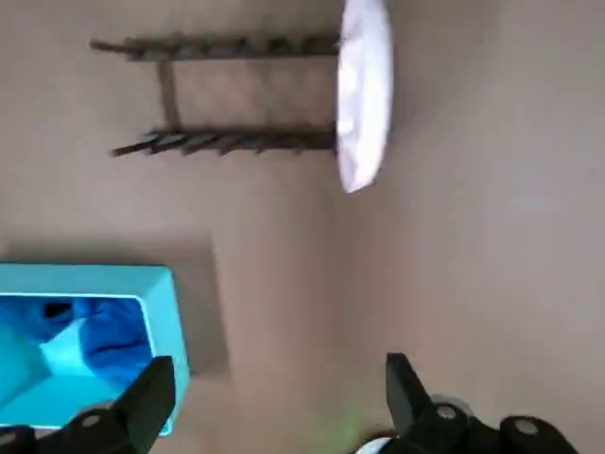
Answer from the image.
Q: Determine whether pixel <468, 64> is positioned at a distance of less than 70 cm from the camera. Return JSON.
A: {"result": true}
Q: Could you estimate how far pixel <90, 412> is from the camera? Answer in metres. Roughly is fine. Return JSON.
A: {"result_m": 0.10}
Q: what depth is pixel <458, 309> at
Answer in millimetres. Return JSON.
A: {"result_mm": 535}
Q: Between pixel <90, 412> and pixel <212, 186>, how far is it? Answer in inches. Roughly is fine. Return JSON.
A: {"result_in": 17}
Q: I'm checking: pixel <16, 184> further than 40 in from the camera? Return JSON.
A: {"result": false}
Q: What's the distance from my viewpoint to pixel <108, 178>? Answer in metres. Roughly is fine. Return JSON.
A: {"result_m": 0.51}
